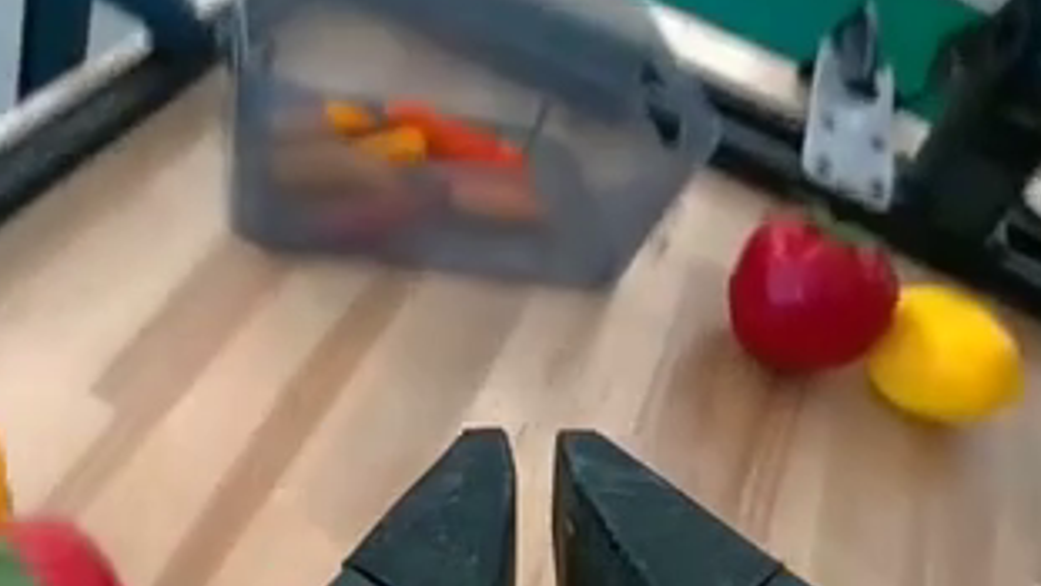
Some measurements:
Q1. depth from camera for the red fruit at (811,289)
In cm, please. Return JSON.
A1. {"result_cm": 43.8}

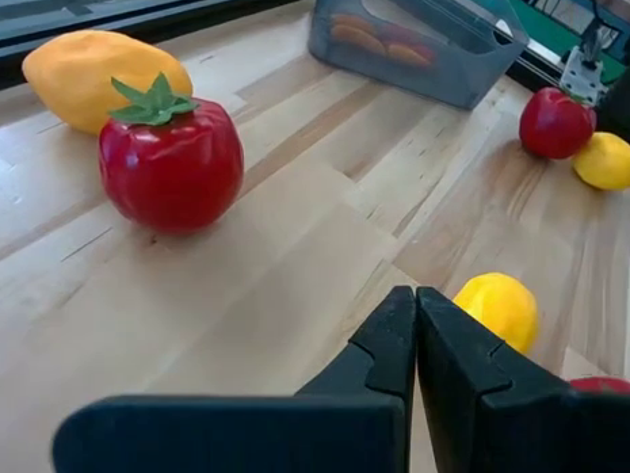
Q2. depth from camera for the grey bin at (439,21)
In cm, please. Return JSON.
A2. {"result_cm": 53.2}

